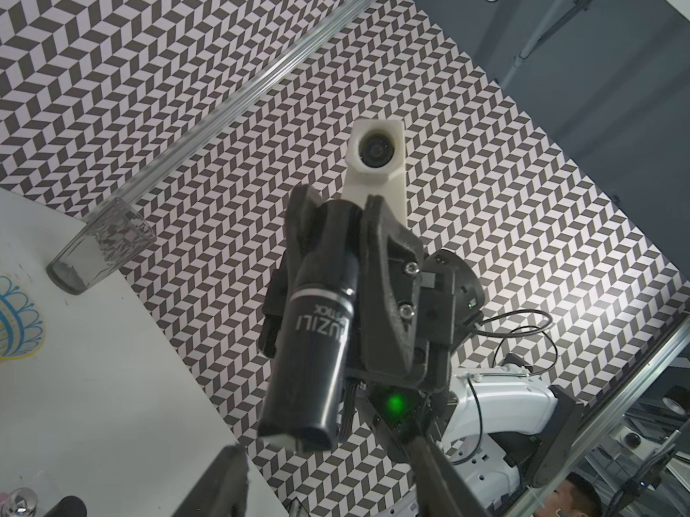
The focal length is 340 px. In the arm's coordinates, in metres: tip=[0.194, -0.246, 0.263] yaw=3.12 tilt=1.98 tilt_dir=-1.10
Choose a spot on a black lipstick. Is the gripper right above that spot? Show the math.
Black lipstick: at (313, 346)
Where the gripper would land: below the image
Gap right in the image ≈ -0.020 m
Gap up in the image ≈ -0.003 m
Image right, in the arm's axes = (cos(yaw), sin(yaw)) = (cos(3.12), sin(3.12)) = (-1.000, 0.022)
Image up, in the arm's axes = (-sin(yaw), cos(yaw)) = (-0.022, -1.000)
Move = gap right · image right + gap up · image up = -0.020 · (-1.000, 0.022) + (-0.003) · (-0.022, -1.000) = (0.020, 0.003) m
Target = tip + move = (0.194, -0.246) + (0.020, 0.003) = (0.214, -0.243) m
Distance to move = √(0.020² + 0.003²) = 0.02022 m
Lined up (within 0.02 m)? 0.02022 ≥ 0.02, so no
